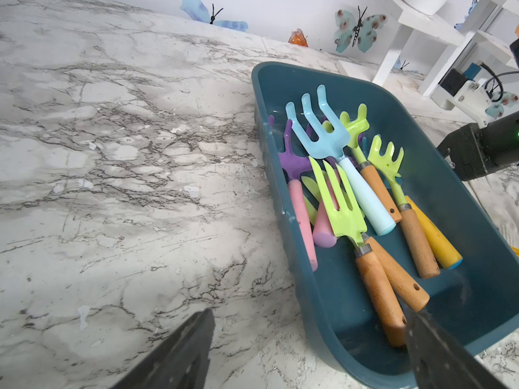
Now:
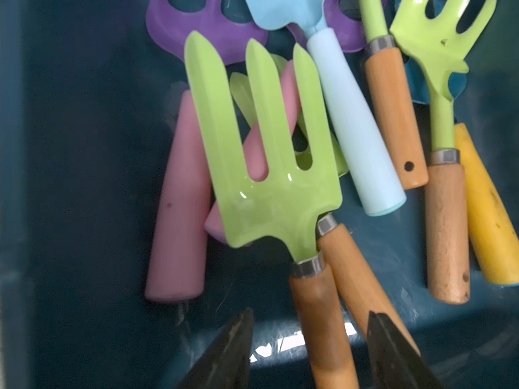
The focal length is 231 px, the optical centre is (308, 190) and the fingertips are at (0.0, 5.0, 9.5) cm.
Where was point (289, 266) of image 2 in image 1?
[353, 253]
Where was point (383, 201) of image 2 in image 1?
[385, 225]
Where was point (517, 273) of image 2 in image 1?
[455, 256]
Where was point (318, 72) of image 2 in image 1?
[347, 174]
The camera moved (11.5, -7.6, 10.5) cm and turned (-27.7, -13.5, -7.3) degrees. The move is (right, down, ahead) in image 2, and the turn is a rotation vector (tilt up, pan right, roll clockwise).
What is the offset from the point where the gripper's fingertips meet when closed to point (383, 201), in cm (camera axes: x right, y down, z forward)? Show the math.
Same point in image 1: (385, 225)
Lens distortion: small
With the camera's turn undone = (385, 225) rotated by (27.7, 13.5, 7.3) degrees = (459, 123)
Disparity in y = 123 - 201 = -78 px
Pixels from centre = 123 - 190 = -67 px
Depth = (focal length * move down - pixels from centre * move ahead) / disparity = (231 * (-7.6) - (-67) * 10.5) / (-78) = (-1755.6 - (-703.5)) / (-78) = -1052.1 / (-78) = 13.5 cm
Right of the camera = (x - centre x) * depth / focal length = (383 - 308) * 13.5 / 231 = 4.4 cm
Down from the camera = (y - centre y) * depth / focal length = (201 - 190) * 13.5 / 231 = 0.6 cm
Offset = (right, down, depth) - fingertips = (4.4, 0.6, 13.5) - (0.0, 5.0, 9.5) = (4.4, -4.4, 4.0) cm
Would closing now pinch that exact spot? no
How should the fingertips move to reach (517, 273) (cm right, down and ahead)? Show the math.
Same point in image 1: (455, 256)
Lens distortion: small
With the camera's turn undone = (455, 256) rotated by (27.7, 13.5, 7.3) degrees = (533, 168)
Disparity in y = 168 - 273 = -105 px
Pixels from centre = 168 - 190 = -22 px
Depth = (focal length * move down - pixels from centre * move ahead) / disparity = (231 * (-7.6) - (-22) * 10.5) / (-105) = (-1755.6 - (-231)) / (-105) = -1524.6 / (-105) = 14.5 cm
Right of the camera ~ 13.1 cm
Down from the camera ~ 4.9 cm
Offset = (right, down, depth) - fingertips = (13.1, 4.9, 14.5) - (0.0, 5.0, 9.5) = (13.1, -0.1, 5.0) cm
Would closing now pinch that exact spot? no
